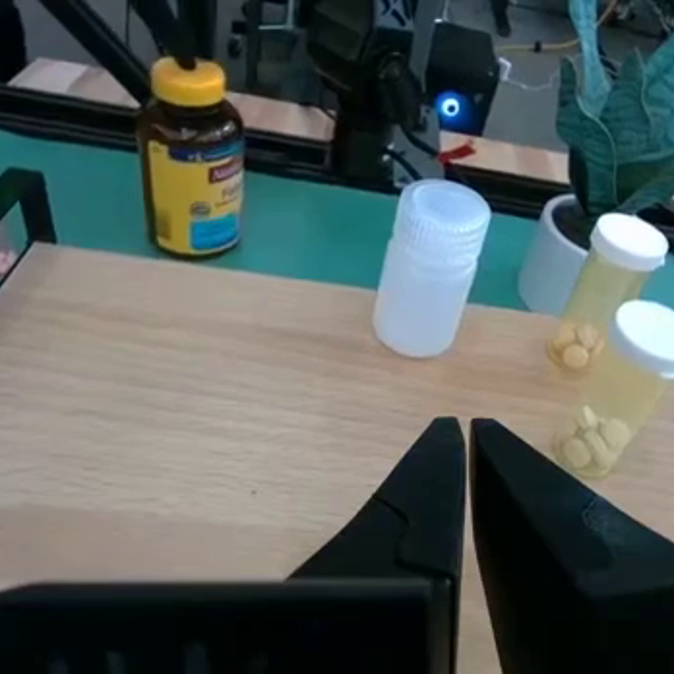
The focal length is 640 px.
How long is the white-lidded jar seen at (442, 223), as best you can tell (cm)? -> 6.5
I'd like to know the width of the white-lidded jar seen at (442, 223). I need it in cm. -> 3.1
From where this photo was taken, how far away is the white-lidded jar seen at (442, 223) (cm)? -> 20.6
